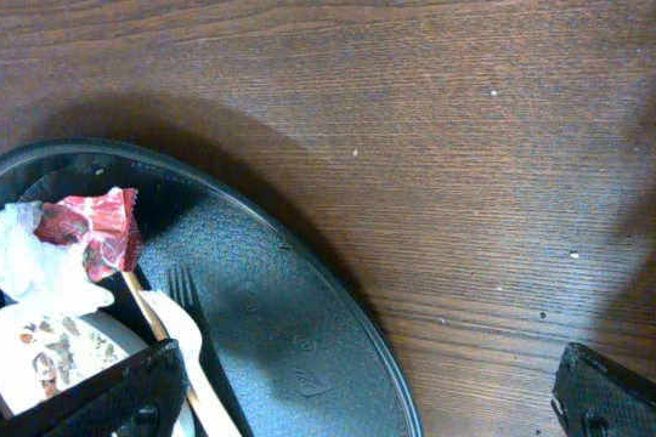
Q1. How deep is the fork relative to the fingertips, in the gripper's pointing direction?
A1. around 5.1 inches

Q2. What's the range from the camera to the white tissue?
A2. around 9.5 inches

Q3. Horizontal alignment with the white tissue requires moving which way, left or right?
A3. left

